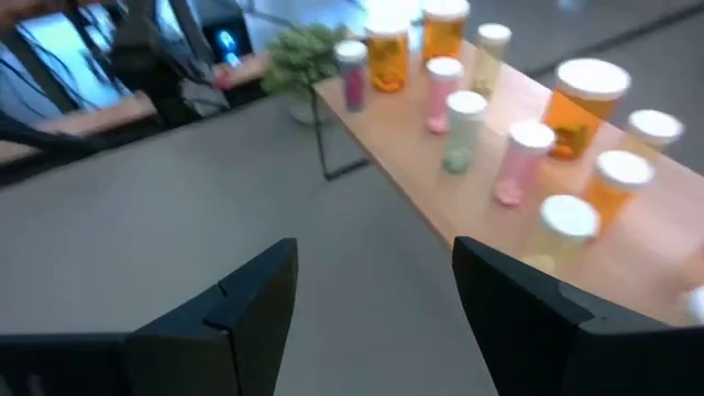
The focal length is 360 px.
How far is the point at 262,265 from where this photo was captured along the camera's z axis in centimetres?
8.4

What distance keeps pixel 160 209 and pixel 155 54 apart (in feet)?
0.708

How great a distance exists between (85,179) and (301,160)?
0.338 metres

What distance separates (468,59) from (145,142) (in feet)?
1.682

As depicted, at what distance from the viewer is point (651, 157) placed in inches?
8.97

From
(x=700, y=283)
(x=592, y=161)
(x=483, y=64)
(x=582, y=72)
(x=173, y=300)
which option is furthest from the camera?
(x=173, y=300)

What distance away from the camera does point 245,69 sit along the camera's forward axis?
684 millimetres

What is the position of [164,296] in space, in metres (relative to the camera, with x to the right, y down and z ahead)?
(-0.208, 0.112, 0.402)

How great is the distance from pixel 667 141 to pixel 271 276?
0.832 ft

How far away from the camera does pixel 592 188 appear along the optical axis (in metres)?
0.213

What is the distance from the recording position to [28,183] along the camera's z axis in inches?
21.73

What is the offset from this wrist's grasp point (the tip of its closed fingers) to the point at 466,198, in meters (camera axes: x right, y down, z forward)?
(0.079, -0.017, 0.161)

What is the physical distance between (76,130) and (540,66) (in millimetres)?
937

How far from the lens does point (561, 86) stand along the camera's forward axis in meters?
0.252

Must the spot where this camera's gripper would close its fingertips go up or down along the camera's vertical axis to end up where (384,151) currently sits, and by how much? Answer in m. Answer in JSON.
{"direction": "up", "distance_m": 0.058}

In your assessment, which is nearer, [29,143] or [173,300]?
[173,300]

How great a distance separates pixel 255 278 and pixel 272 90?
0.489m

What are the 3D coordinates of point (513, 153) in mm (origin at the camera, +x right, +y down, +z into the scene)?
(104, -28, 227)

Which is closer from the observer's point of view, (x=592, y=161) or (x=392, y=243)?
(x=592, y=161)

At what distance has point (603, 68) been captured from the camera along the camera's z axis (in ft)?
0.821

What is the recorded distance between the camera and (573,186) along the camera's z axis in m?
0.269

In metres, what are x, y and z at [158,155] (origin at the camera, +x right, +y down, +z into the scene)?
(-0.302, -0.065, 0.566)

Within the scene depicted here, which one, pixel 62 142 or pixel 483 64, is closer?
pixel 483 64

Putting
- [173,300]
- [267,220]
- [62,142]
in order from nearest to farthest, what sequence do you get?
[173,300], [267,220], [62,142]

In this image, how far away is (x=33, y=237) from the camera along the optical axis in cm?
47.9

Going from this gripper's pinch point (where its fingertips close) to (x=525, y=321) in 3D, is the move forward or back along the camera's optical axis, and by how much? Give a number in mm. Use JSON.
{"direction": "back", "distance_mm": 36}

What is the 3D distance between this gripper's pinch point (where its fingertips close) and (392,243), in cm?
31.6
